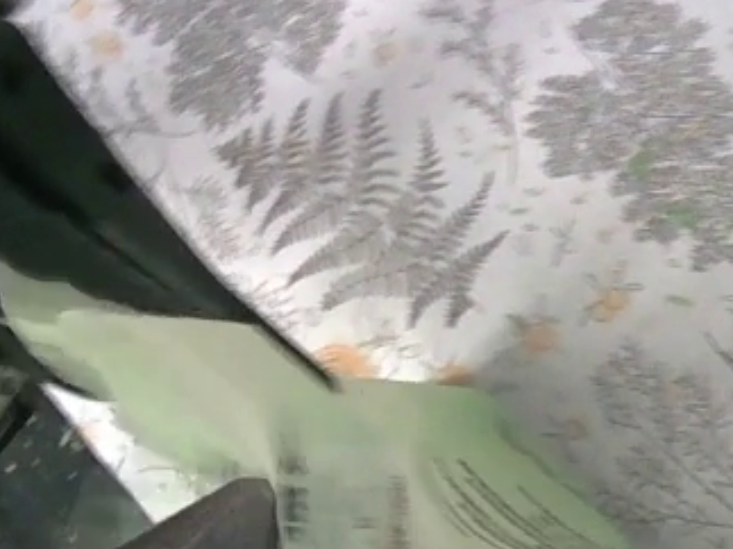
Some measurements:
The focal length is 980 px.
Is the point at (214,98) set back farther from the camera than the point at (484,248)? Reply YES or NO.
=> YES
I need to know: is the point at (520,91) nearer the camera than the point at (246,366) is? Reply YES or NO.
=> NO
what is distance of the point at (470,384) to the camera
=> approx. 42.7cm
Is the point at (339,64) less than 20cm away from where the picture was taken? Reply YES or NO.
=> NO
